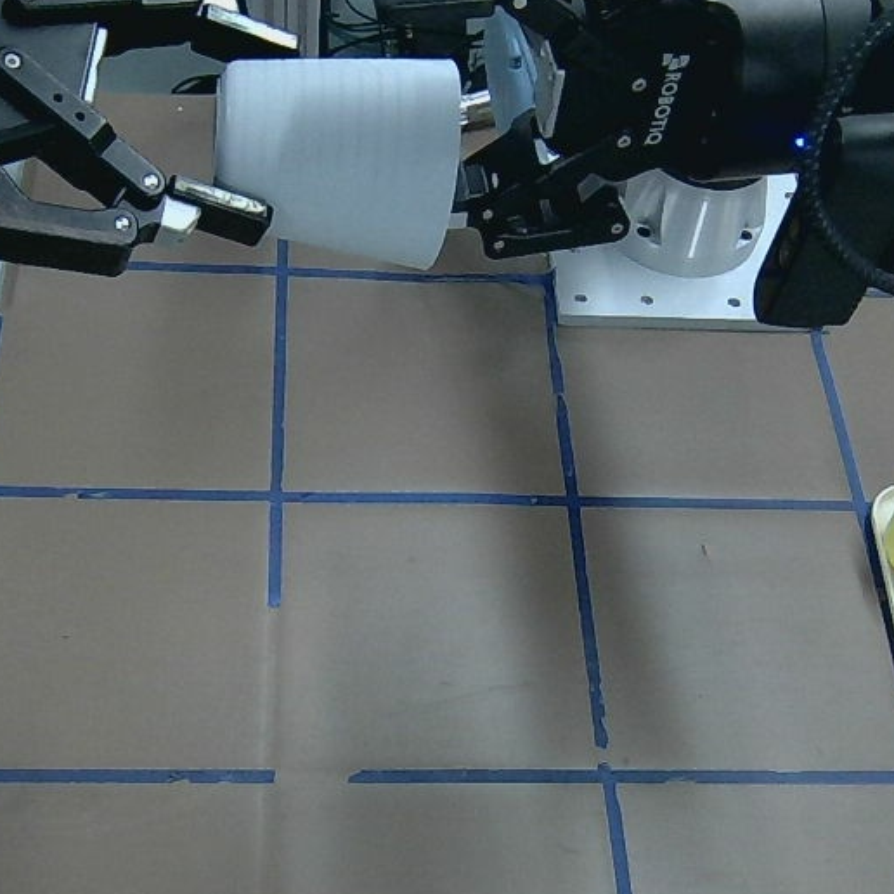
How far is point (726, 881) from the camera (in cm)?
83.0
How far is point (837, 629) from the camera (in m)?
0.94
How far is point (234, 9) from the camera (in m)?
0.44
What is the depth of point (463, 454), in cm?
99.8
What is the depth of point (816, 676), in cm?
91.1
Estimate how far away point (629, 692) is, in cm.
89.9
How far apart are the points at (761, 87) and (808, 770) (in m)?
0.58
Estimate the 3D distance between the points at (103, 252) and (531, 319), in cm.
72.4
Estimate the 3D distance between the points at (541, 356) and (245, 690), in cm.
40.6
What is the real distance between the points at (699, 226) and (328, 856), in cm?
63.9
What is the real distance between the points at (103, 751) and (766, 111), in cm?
61.6
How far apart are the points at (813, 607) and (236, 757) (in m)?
0.46
